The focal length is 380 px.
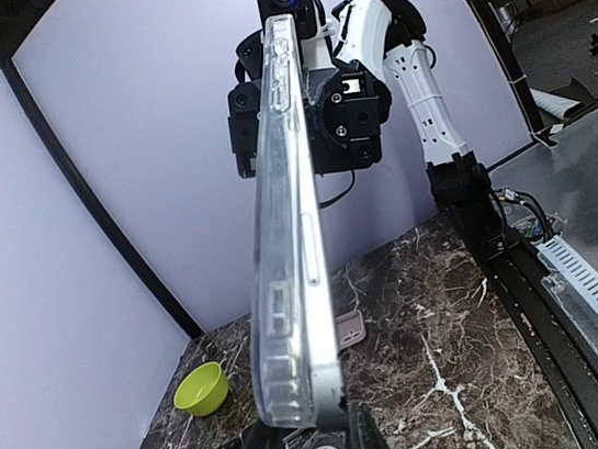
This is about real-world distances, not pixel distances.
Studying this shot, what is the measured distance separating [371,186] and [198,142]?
1.306ft

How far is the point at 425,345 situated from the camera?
468 millimetres

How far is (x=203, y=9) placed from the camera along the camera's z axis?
699 millimetres

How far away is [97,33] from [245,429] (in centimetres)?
89.4

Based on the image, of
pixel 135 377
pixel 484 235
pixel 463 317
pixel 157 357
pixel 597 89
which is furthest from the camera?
pixel 597 89

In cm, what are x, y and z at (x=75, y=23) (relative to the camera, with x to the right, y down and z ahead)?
(-55.3, -49.4, 72.4)

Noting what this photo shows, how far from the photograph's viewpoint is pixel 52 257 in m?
0.720

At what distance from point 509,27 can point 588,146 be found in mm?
291

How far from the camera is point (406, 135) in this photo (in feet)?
2.442

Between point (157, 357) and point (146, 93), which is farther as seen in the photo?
point (157, 357)

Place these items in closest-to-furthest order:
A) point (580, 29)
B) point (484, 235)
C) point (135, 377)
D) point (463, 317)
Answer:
point (463, 317), point (484, 235), point (135, 377), point (580, 29)

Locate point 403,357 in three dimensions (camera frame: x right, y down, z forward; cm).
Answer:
(14.0, 17.9, 47.4)

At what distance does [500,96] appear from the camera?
2.311 ft

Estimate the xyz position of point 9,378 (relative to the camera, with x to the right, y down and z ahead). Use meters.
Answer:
(-0.517, 0.271, 0.493)

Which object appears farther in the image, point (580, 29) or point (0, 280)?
point (580, 29)

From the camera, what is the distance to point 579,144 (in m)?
0.602

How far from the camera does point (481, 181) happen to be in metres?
0.523

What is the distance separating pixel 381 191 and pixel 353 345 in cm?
36.4

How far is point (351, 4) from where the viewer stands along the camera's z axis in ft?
1.499

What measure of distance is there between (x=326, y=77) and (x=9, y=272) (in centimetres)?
73.3

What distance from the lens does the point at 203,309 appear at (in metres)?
0.999

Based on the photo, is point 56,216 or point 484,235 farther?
point 56,216

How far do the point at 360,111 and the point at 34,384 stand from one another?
70.8cm
